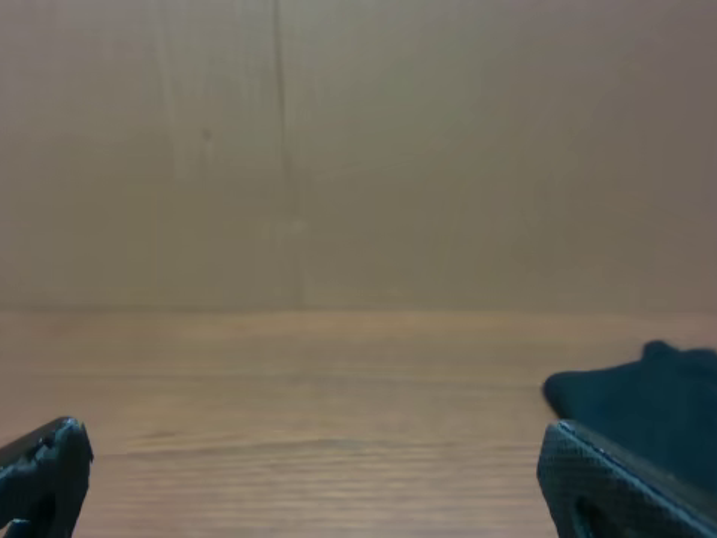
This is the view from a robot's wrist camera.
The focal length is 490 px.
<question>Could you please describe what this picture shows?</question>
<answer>The picture shows a wood-grained surface in front of a plain beige wall, with a dark blue-green, cloth-like item at the right and two dark gripper fingers at the lower edges.</answer>
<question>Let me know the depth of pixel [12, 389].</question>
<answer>around 51.4 centimeters</answer>
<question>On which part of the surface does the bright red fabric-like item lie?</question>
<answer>It is dark blue-green, not red, and lies at the right.</answer>
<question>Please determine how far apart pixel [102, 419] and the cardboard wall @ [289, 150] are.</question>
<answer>around 36.9 centimeters</answer>
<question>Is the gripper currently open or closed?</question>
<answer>The gripper is open.</answer>
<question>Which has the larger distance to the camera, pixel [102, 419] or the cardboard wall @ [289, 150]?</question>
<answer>the cardboard wall @ [289, 150]</answer>
